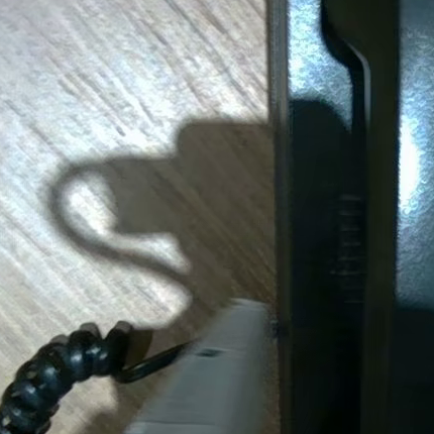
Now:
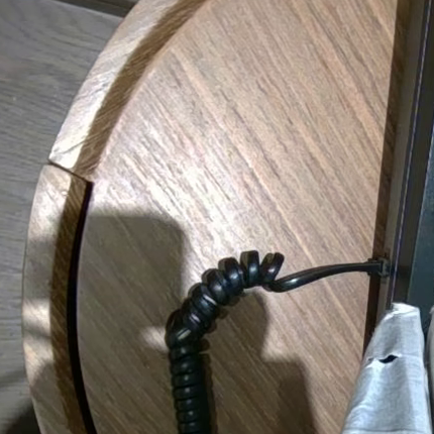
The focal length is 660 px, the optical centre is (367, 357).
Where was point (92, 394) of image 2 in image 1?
out of view
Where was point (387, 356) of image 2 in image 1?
moved
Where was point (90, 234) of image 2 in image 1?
out of view
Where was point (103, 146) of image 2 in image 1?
out of view
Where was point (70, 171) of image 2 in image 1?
out of view
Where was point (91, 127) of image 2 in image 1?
out of view
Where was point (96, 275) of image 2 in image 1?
out of view
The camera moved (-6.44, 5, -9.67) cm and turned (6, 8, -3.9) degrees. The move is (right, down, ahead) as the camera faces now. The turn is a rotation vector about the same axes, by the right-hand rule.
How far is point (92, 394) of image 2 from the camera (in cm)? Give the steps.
Same point in image 1: out of view, so can't triangulate
Estimated depth ≈ 28.1 cm
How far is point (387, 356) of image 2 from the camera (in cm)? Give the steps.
Same point in image 1: it moved, so can't triangulate
Estimated depth ≈ 11.7 cm
